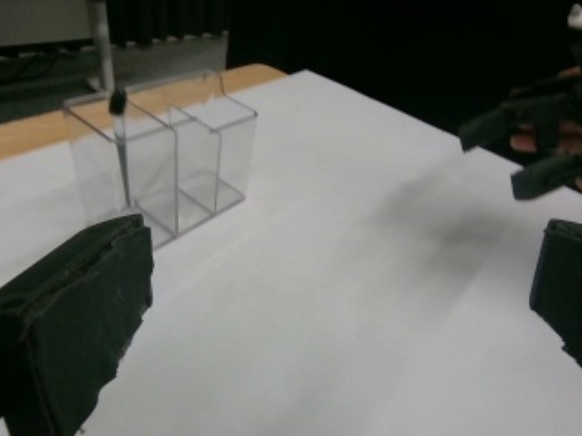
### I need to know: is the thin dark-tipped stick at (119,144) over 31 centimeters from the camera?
nope

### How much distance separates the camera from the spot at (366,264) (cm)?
That's 33.5 centimeters.

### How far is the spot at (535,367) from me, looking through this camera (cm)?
Roughly 28.1 centimeters.

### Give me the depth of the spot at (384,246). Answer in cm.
The depth is 35.8 centimeters.

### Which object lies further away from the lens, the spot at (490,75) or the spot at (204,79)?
My answer is the spot at (490,75).

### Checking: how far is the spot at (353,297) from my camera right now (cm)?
I'd say 30.4 centimeters.

